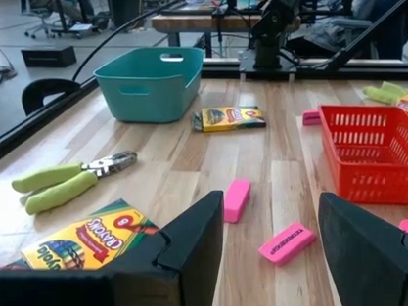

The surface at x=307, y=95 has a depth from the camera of 25.9 inches.
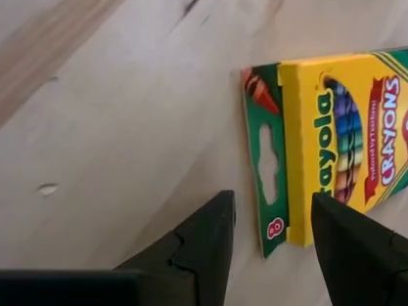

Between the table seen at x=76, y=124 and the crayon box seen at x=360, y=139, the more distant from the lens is the crayon box.
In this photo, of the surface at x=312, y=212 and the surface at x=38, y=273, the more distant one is the surface at x=312, y=212.
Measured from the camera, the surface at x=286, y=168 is 4.4 inches away.
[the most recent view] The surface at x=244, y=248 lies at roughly 4.4 inches from the camera.
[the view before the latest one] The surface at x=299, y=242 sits 11.4 inches from the camera.
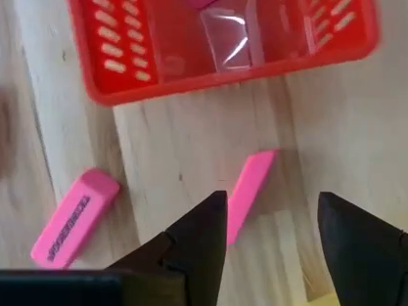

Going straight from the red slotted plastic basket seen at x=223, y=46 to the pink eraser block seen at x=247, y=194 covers 3.2 inches.
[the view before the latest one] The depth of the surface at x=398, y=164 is 5.5 inches.
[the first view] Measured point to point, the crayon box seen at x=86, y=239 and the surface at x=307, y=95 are 20.7 inches apart.
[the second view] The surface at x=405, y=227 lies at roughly 7.1 inches from the camera.
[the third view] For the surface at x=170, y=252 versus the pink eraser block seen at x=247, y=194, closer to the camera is the surface at x=170, y=252.
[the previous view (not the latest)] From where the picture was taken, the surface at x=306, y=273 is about 5.3 inches away.
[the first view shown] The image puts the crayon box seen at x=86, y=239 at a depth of 11.9 inches.
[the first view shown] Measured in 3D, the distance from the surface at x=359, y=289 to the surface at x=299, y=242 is 9.1 inches.
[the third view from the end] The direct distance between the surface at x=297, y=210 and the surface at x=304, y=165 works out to 3.8 inches.
